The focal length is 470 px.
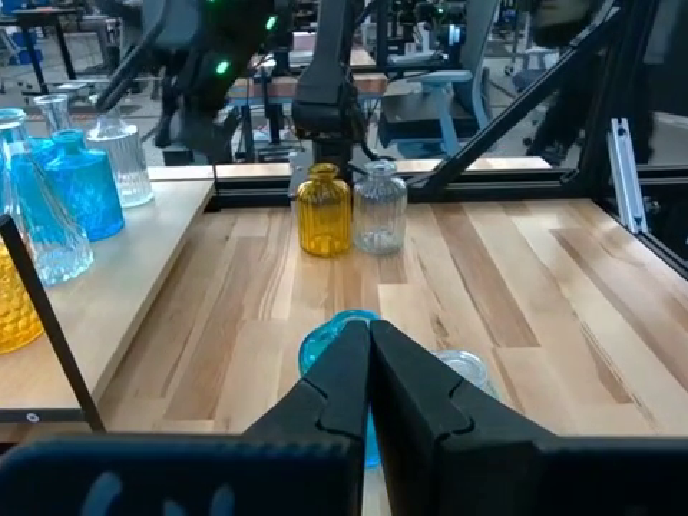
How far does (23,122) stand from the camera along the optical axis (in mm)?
391

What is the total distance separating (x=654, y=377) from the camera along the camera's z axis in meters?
0.37

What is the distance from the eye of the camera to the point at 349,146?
624 millimetres

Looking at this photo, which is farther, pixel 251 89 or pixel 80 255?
pixel 251 89

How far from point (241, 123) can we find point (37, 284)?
2.48 metres

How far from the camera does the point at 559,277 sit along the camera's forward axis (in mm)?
492

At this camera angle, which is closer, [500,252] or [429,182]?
[500,252]

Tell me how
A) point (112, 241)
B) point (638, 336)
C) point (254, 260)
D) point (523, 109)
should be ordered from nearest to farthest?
point (638, 336) < point (112, 241) < point (254, 260) < point (523, 109)

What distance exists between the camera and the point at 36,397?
0.30 metres

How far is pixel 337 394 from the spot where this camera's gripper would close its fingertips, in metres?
0.04

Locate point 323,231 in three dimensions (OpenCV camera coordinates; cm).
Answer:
(-2.4, -3.0, 52.6)

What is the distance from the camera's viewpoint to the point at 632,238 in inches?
22.15

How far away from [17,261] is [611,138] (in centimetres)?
65.2

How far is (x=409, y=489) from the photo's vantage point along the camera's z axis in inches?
2.85

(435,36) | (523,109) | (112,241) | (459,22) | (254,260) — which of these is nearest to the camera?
(112,241)

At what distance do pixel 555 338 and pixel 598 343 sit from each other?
35 millimetres

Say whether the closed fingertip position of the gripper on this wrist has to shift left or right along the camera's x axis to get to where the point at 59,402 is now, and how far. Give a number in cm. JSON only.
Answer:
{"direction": "left", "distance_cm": 19.3}

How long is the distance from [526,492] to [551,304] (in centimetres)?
45.2

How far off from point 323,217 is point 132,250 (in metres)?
0.20

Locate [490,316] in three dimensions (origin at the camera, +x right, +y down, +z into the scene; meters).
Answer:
(0.137, 0.054, 0.439)

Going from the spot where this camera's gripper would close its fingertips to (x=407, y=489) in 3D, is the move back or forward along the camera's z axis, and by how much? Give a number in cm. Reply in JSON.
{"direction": "back", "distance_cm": 3.7}

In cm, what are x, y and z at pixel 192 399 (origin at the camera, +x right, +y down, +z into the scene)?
(-11.8, 11.0, 35.5)

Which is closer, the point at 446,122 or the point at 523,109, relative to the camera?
the point at 523,109

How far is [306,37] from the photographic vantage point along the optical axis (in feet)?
5.87

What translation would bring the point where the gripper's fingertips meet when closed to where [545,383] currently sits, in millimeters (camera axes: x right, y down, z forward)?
(150, 78, 254)

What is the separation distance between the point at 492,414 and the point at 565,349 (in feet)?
1.24

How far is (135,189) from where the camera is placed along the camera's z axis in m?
0.56
